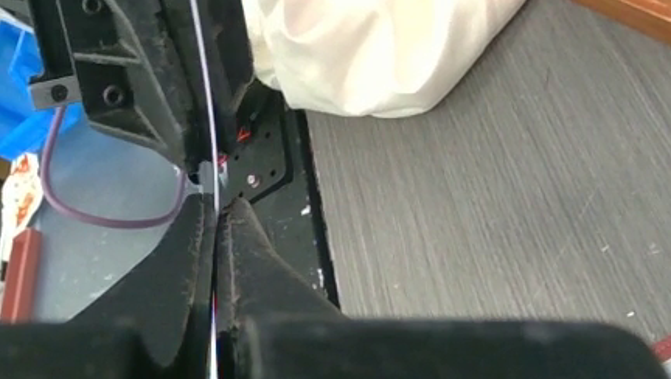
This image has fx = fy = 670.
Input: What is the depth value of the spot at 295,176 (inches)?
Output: around 21.7 in
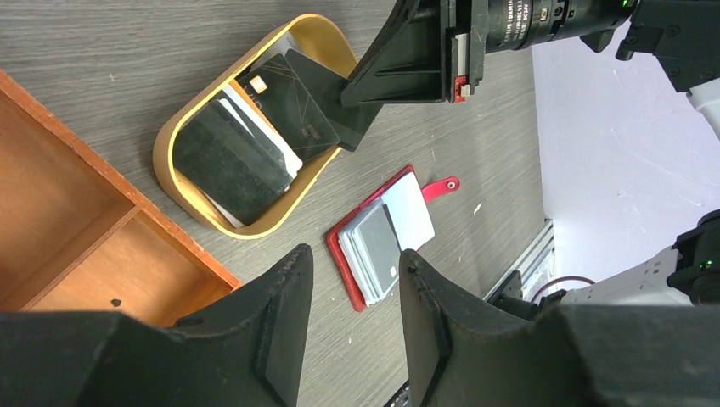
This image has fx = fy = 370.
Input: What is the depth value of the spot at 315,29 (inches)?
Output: around 12.1 in
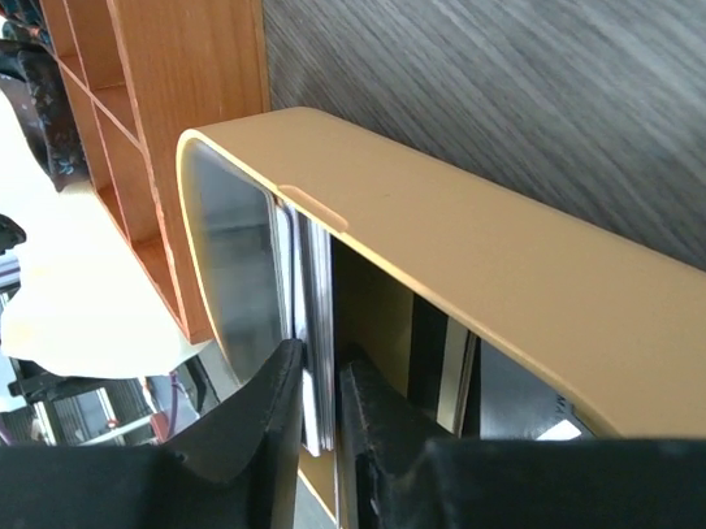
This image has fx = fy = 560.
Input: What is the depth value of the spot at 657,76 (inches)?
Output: around 3.5 in
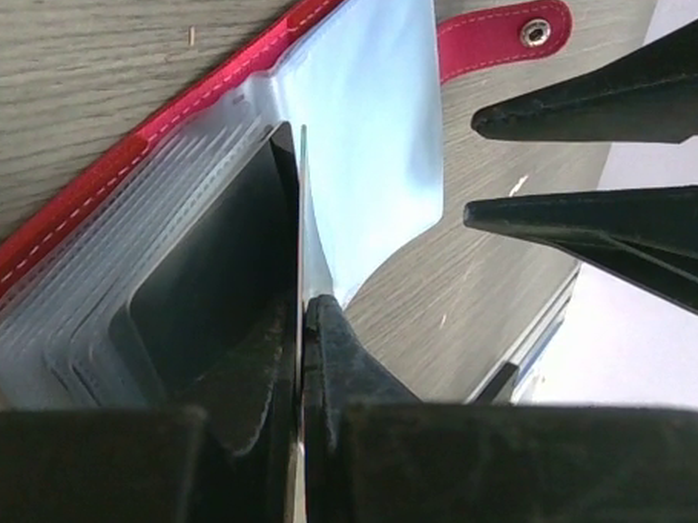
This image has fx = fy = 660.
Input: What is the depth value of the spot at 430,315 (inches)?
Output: around 12.3 in
